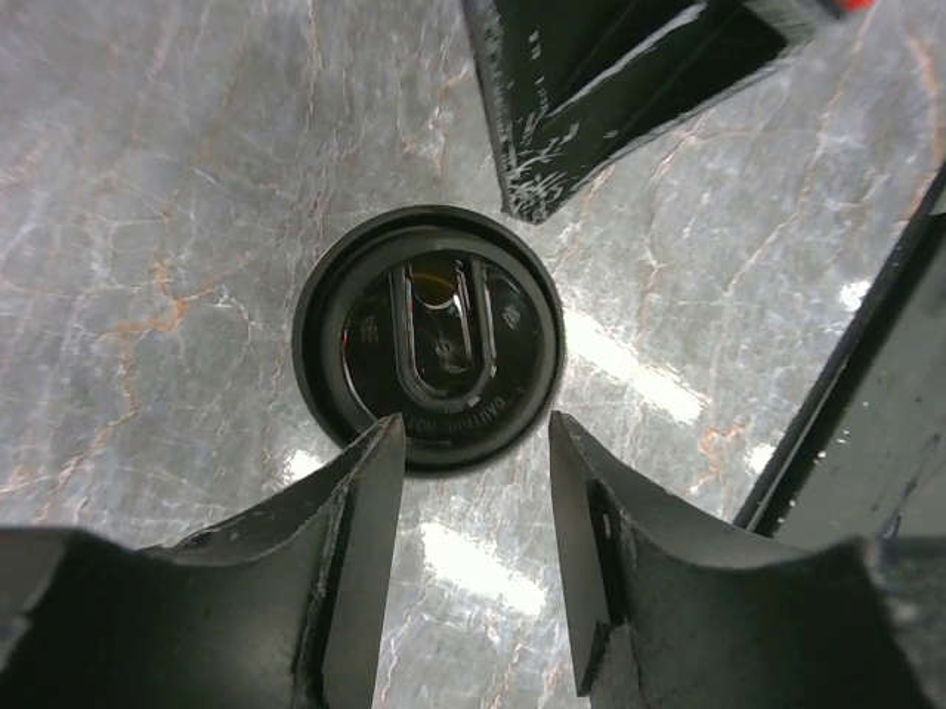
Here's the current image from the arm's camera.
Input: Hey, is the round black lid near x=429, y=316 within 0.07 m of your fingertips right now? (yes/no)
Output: yes
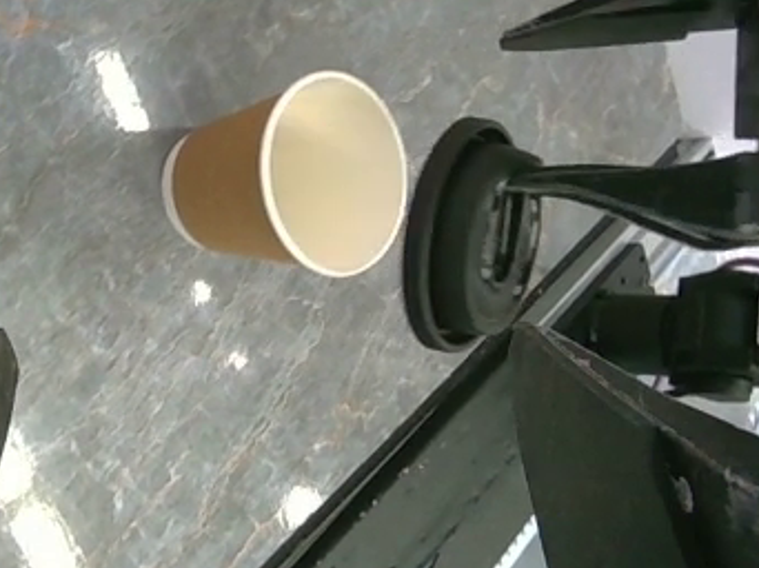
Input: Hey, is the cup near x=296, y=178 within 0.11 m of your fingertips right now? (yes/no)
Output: no
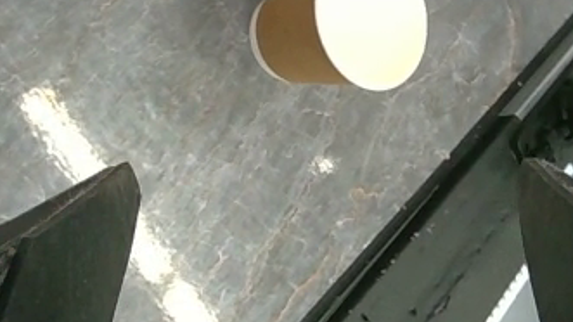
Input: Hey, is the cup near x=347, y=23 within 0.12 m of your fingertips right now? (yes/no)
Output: no
